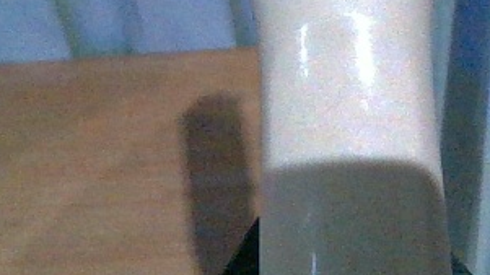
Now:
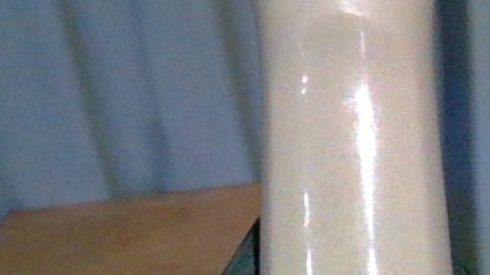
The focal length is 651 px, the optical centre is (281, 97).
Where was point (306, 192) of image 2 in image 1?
moved
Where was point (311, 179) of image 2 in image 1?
moved
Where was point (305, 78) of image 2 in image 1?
moved
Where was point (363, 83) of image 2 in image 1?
moved
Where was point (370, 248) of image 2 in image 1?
moved
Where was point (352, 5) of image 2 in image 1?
moved
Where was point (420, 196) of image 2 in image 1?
moved
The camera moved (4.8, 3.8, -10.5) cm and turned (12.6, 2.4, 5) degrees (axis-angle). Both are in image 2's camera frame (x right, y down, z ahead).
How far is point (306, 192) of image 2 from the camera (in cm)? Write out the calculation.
Match in image 1: it moved, so can't triangulate
Estimated depth: about 7.6 cm
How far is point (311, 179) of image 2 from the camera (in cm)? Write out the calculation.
Match in image 1: it moved, so can't triangulate
Estimated depth: about 7.7 cm
